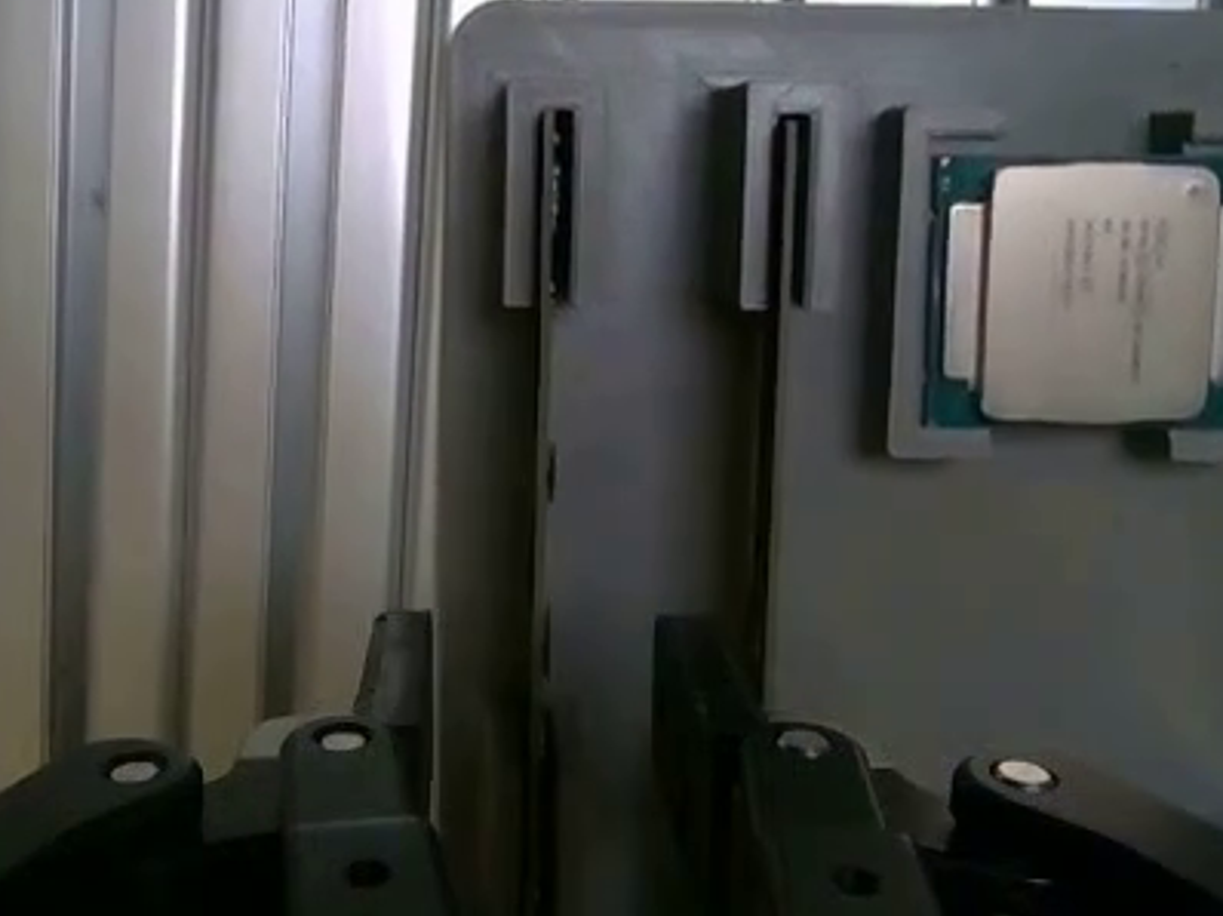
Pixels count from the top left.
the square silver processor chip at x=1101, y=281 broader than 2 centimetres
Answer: yep
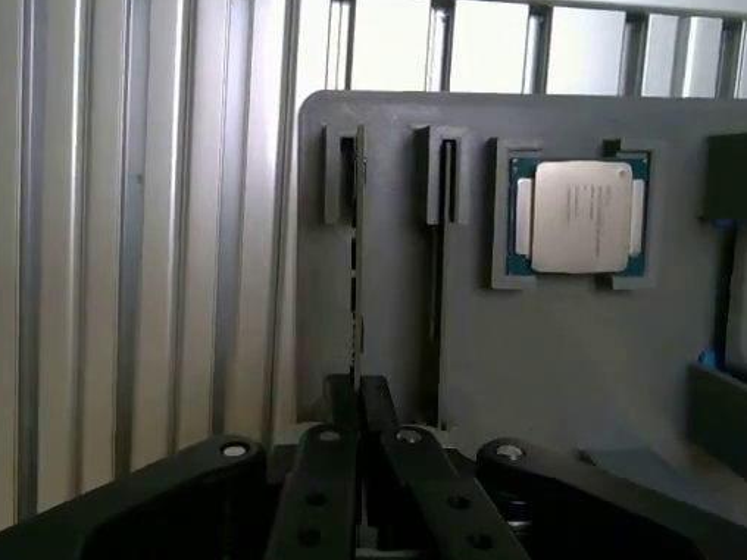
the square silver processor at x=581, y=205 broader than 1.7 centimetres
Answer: yep
